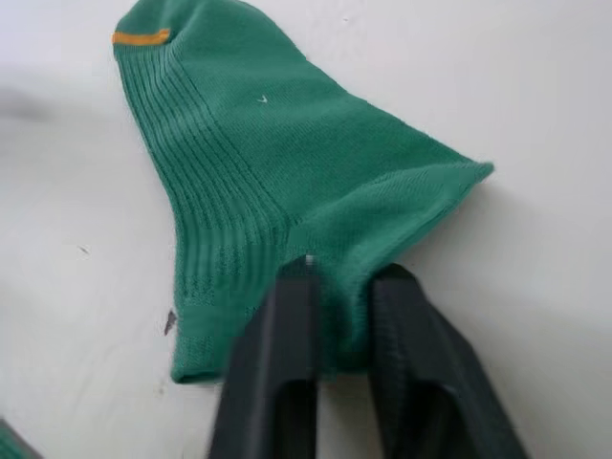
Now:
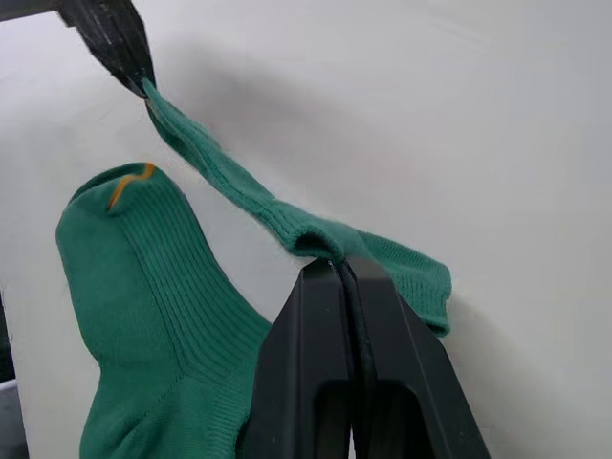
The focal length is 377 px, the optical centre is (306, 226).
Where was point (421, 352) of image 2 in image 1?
on the gripper
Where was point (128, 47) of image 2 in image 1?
out of view
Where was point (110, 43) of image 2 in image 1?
out of view
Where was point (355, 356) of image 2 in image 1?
on the gripper
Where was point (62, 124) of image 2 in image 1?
out of view
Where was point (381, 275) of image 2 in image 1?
on the gripper
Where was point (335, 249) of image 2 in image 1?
on the gripper
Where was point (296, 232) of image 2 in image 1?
moved
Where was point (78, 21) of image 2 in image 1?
out of view
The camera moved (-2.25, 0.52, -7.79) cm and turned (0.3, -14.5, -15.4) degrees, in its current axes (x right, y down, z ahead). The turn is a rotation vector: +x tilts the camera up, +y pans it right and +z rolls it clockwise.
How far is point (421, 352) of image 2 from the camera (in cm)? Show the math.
Match in image 1: it moves with the camera, so can't triangulate
Depth: about 6.3 cm
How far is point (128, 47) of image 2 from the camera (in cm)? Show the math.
Match in image 1: out of view, so can't triangulate
Depth: about 21.6 cm
